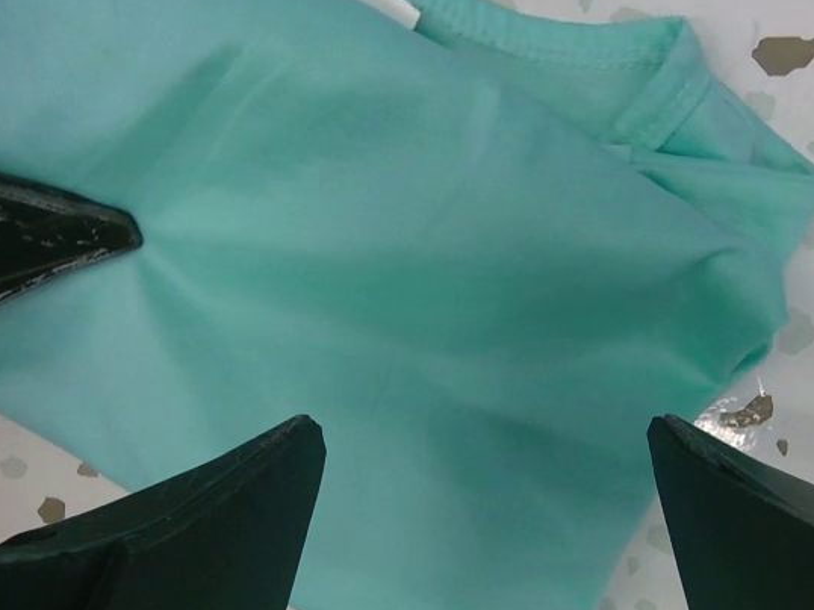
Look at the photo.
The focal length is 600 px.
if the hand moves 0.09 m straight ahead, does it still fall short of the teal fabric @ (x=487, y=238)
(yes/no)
no
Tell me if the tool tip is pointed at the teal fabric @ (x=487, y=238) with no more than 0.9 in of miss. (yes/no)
yes
